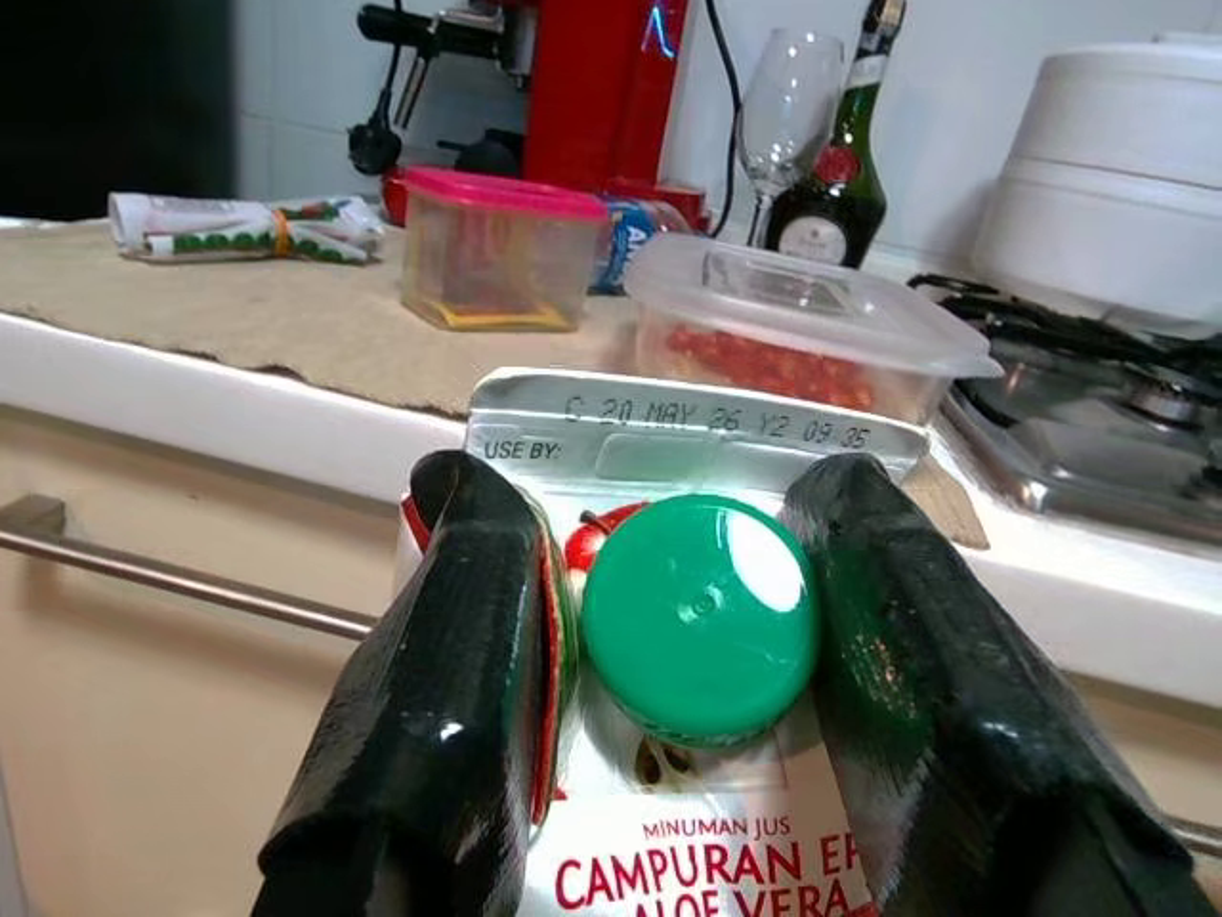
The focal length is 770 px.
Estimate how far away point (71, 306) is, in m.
0.290
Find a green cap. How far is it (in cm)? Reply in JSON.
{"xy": [697, 606], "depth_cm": 8.1}
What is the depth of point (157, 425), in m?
0.275
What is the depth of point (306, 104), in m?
0.801
